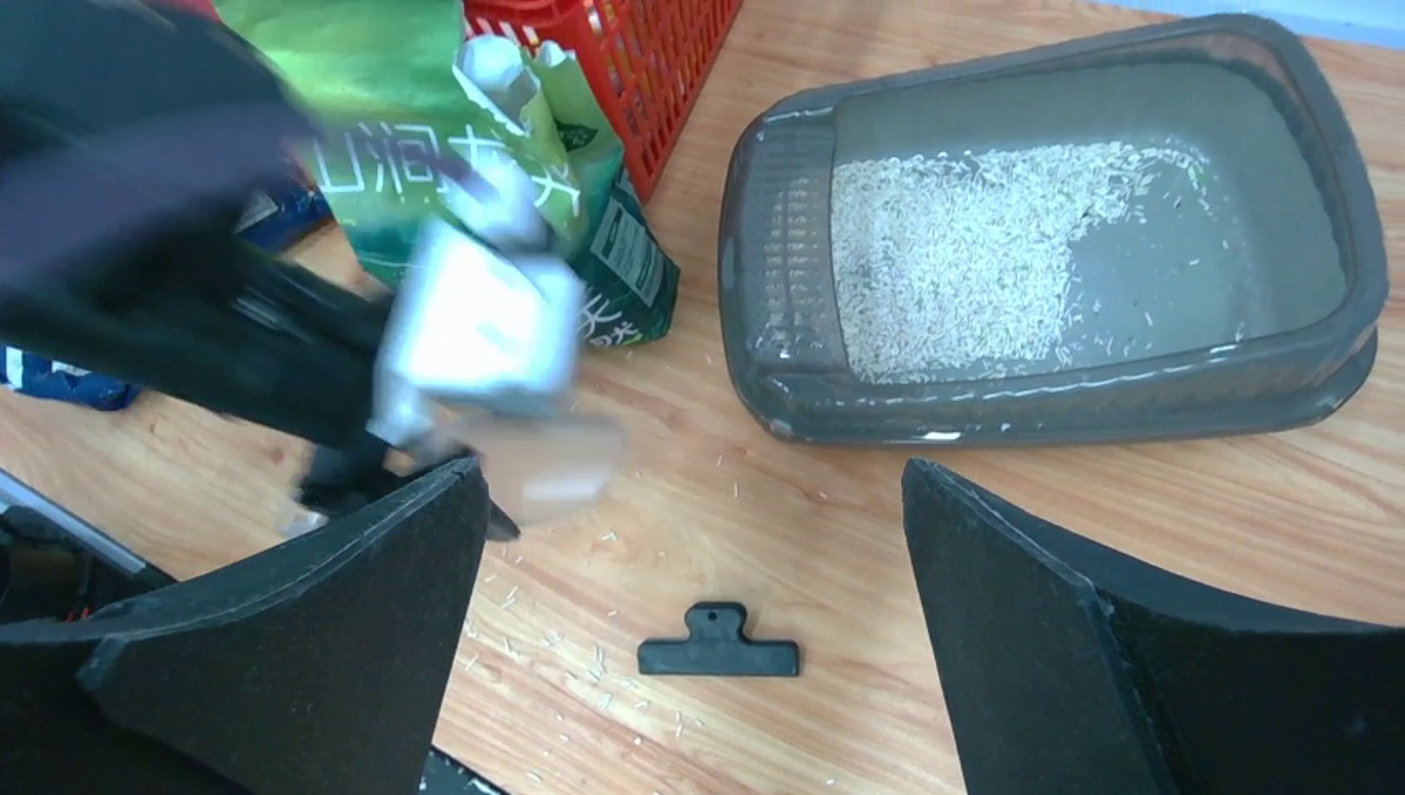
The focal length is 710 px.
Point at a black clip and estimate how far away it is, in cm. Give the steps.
Pixel: (719, 653)
Edge pixels: (719, 603), (719, 674)
Apparent size = 674 - 603 = 71 px
Real size ≈ 4.3 cm
Depth = focal length · real size / apparent size = 710 · 4.3 / 71 = 43.0 cm
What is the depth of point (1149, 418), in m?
0.372
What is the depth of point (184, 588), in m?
0.083
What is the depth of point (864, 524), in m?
0.459
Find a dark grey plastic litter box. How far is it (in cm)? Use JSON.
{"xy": [1153, 381], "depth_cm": 35.5}
